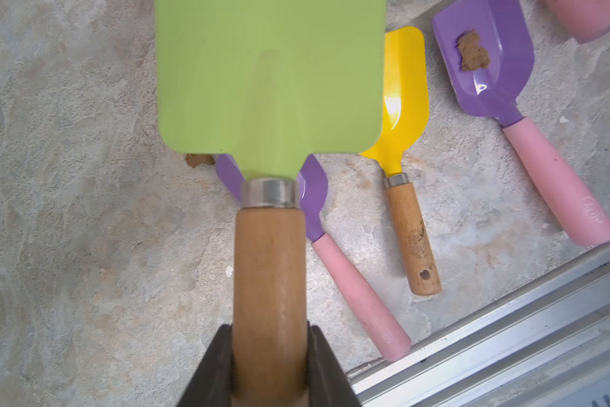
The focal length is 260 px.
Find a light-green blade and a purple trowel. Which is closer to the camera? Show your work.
Light-green blade: at (271, 9), depth ≈ 8.5 cm
Purple trowel: at (487, 10), depth ≈ 20.3 cm
Compare the depths: 8.5 < 20.3
Closer to the camera: light-green blade
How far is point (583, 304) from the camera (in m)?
0.223
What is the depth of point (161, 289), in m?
0.233
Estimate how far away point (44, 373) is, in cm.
23.9
